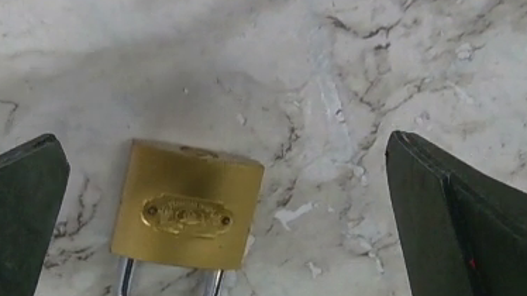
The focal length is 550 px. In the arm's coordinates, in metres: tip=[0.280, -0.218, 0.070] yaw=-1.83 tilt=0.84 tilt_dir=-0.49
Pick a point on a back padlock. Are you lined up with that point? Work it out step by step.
Back padlock: at (188, 199)
Going straight down, the gripper lands at: (193, 117)
Offset right in the picture ~ -0.004 m
Offset up in the picture ~ -0.026 m
Picture right, in the arm's axes = (cos(yaw), sin(yaw)) = (cos(-1.83), sin(-1.83)) = (-0.256, -0.967)
Picture up, in the arm's axes = (-sin(yaw), cos(yaw)) = (0.967, -0.256)
Move = offset right * picture right + offset up * picture up = -0.004 * (-0.256, -0.967) + (-0.026) * (0.967, -0.256) = (-0.024, 0.011) m
Goal = tip + move = (0.280, -0.218) + (-0.024, 0.011) = (0.256, -0.207) m
Length of the move = sqrt((-0.024)**2 + 0.011**2) = 0.026 m
Lined up (within 0.02 m)? 0.026 >= 0.02, so no
